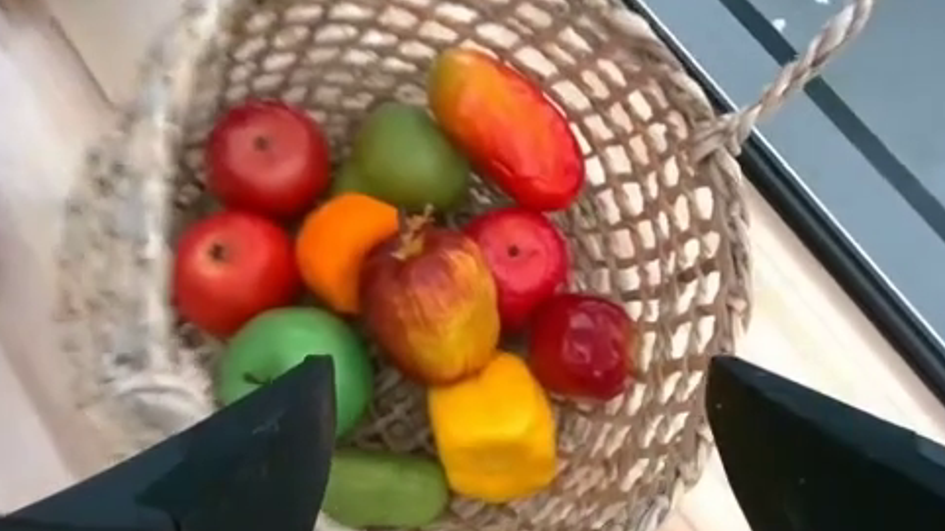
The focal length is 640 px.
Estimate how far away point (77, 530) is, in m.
0.046
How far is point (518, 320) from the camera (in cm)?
38.2
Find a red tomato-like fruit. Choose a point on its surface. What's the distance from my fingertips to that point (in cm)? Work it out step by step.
Where the fingertips would meet: pixel (538, 380), depth ≈ 10.9 cm
Red tomato-like fruit: pixel (265, 147), depth ≈ 37.8 cm
Ahead = object depth - fingertip depth = 37.8 - 10.9 = 26.9 cm
Right of the fingertips ≈ -13.6 cm
Down from the fingertips ≈ -9.2 cm
Distance = √(ahead² + right² + down²) = √(26.9² + (-13.6)² + (-9.2)²) = 31.5 cm
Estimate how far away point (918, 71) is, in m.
1.931
